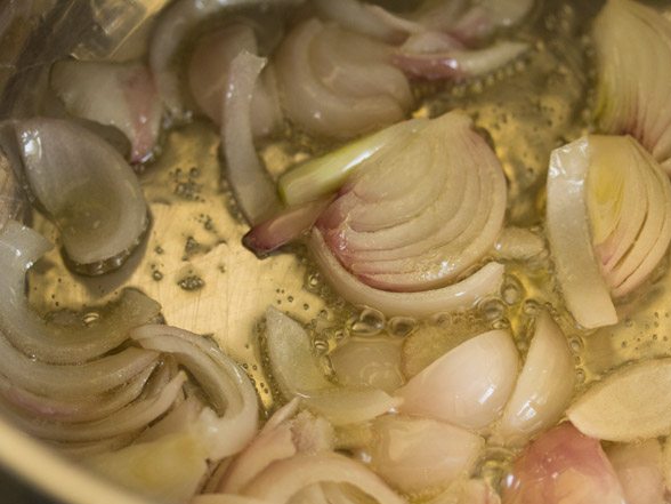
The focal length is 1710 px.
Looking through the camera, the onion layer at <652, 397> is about 0.327m away.
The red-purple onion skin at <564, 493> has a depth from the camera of 0.311m.
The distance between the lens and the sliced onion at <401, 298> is 0.336m.
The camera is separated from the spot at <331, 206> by 0.345m.
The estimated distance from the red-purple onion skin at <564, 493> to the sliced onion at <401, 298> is 0.053m.
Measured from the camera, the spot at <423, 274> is 0.340m away.
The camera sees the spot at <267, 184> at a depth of 0.356m.
